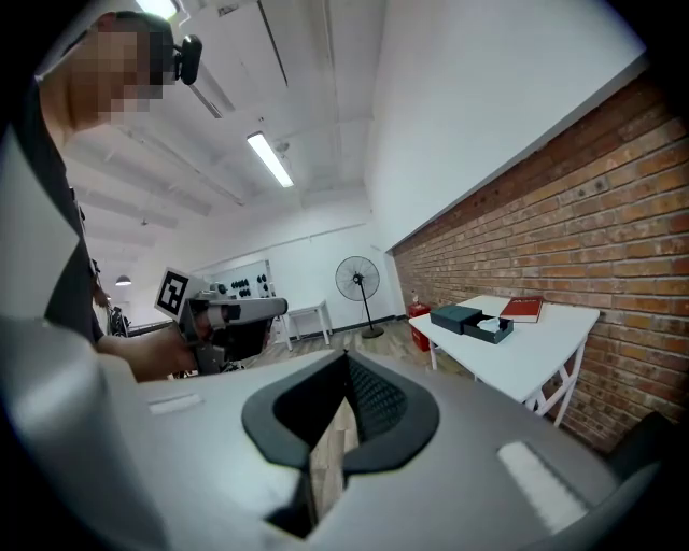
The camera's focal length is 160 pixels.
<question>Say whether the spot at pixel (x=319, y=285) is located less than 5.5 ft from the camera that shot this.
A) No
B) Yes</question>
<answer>A) No</answer>
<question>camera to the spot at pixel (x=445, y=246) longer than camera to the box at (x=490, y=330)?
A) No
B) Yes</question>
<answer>B) Yes</answer>
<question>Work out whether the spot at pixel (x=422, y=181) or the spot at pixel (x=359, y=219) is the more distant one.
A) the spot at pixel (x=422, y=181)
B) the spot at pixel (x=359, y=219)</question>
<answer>B) the spot at pixel (x=359, y=219)</answer>
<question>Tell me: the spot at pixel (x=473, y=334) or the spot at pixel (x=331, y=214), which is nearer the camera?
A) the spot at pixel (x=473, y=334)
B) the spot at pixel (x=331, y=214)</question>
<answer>A) the spot at pixel (x=473, y=334)</answer>
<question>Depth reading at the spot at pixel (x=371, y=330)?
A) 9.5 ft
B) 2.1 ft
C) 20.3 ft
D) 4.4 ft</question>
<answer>A) 9.5 ft</answer>
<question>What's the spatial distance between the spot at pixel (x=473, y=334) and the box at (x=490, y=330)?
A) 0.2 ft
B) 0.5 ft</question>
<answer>A) 0.2 ft</answer>
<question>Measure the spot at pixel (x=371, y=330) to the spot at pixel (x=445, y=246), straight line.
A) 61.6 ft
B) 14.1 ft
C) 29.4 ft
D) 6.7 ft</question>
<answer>D) 6.7 ft</answer>
